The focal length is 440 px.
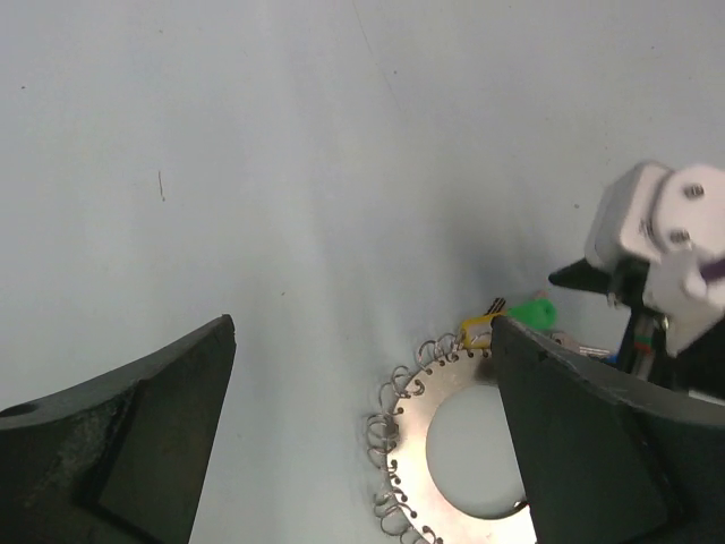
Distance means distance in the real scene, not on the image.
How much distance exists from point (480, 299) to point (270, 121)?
0.710 ft

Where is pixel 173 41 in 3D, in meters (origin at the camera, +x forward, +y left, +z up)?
(0.359, 0.158, 0.192)

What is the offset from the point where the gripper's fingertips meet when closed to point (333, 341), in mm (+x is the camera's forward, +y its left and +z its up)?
(159, 21, -28)

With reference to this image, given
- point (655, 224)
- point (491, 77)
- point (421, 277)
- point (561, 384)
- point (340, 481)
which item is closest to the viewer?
point (561, 384)

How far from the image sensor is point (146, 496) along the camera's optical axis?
0.09 meters

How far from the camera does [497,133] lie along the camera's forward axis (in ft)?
1.27

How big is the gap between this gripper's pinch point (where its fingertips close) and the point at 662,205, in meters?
0.12

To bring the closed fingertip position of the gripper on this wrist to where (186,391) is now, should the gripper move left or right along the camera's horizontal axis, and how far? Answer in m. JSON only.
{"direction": "left", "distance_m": 0.043}

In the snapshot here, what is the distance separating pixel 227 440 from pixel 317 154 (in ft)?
0.71

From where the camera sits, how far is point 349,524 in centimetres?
27.6

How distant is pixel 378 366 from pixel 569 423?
22.0 centimetres

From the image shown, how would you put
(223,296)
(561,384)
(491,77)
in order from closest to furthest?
(561,384)
(223,296)
(491,77)

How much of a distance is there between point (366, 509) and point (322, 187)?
0.23m

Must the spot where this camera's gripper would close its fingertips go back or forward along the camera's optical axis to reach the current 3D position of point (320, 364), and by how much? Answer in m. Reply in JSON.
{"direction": "forward", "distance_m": 0.153}

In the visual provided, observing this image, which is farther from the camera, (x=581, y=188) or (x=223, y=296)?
(x=581, y=188)

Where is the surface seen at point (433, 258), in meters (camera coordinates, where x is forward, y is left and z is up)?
(0.340, -0.051, 0.013)

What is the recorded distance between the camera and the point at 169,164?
0.33 meters

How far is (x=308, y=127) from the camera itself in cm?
35.6

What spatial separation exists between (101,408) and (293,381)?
0.23 m

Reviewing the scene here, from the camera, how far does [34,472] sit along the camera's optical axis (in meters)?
0.06

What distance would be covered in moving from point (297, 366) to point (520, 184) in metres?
0.24

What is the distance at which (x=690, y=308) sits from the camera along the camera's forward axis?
0.16 metres

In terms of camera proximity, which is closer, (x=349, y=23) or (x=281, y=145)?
(x=281, y=145)

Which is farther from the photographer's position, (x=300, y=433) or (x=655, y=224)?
(x=300, y=433)

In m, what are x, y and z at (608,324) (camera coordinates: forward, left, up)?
(0.346, -0.191, -0.039)

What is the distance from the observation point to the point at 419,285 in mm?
331

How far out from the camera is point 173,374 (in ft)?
0.34
